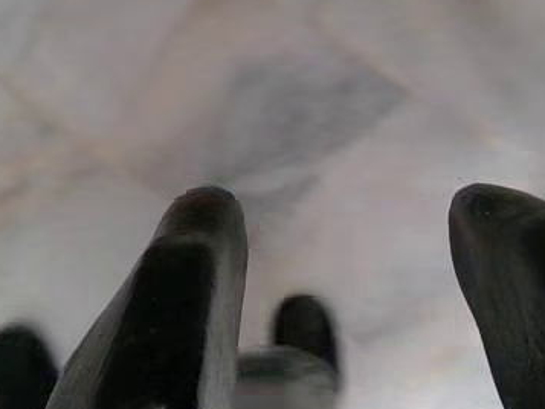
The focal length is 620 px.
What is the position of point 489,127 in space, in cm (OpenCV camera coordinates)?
(22.7, -8.1, 63.6)

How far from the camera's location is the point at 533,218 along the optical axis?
0.078 m

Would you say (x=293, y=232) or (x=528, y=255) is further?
(x=293, y=232)

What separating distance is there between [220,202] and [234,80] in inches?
23.10

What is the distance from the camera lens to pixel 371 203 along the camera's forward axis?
0.649 meters

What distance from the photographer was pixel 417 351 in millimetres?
637

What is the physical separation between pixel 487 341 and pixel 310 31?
613 millimetres

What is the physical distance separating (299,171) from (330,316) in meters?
0.155

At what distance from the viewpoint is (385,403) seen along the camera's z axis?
0.639m

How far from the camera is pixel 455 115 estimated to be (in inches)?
25.25

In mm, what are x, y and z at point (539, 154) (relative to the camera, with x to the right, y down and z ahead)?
(277, -51, 629)

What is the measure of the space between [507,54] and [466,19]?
0.057 m

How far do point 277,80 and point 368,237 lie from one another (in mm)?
196

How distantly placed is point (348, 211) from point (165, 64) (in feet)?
0.862

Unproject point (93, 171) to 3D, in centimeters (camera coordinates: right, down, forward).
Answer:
(-19.9, -3.7, 69.3)

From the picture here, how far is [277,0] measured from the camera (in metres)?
0.675

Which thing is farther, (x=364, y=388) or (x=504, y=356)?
(x=364, y=388)

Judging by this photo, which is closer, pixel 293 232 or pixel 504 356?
pixel 504 356

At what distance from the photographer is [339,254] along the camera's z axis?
651mm

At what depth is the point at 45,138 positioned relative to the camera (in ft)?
2.322

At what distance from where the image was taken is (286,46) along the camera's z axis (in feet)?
2.197
